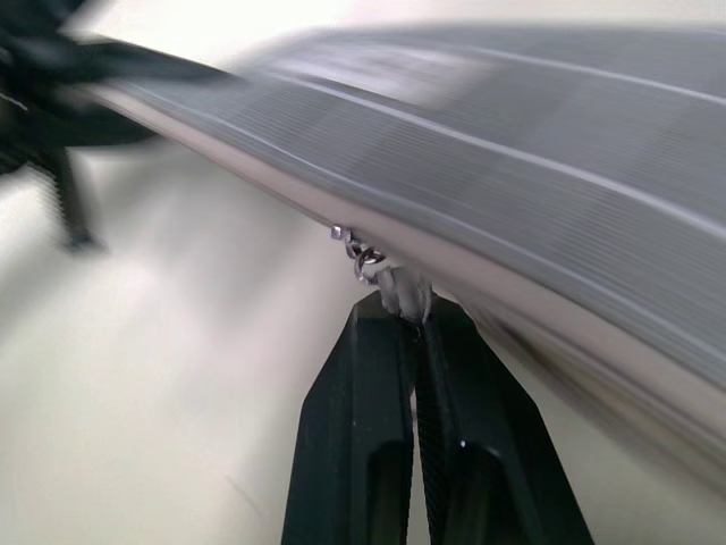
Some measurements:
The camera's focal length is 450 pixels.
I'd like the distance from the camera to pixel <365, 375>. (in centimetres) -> Pixel <365, 375> sits about 6.6 cm away.
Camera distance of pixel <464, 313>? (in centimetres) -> I'd say 7.8 cm.
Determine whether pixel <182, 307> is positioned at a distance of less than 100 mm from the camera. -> no
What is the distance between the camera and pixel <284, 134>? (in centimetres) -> Its depth is about 9.9 cm.
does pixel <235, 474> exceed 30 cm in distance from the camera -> no
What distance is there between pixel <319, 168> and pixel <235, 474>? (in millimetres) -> About 86 mm, straight-line.
